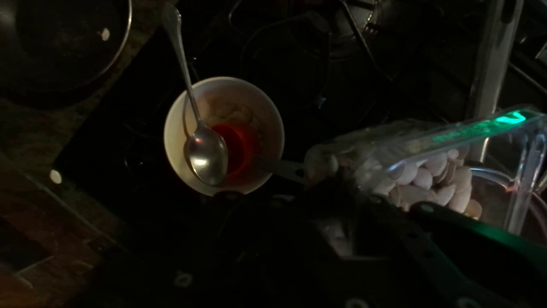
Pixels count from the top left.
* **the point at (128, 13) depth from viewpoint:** 0.384 metres.
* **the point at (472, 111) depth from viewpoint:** 0.284 metres.
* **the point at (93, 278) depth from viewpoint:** 0.338 metres.
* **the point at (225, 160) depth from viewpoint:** 0.309 metres.
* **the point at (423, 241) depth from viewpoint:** 0.092 metres.
